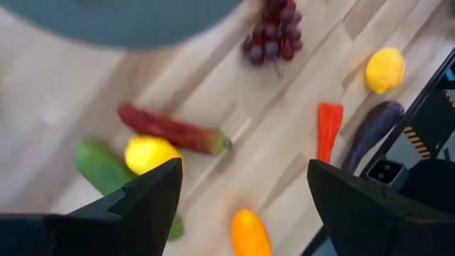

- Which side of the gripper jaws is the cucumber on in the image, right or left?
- Left
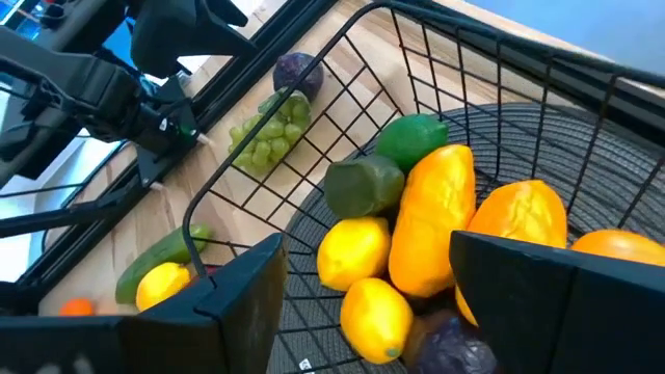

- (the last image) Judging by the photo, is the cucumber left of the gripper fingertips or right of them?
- Left
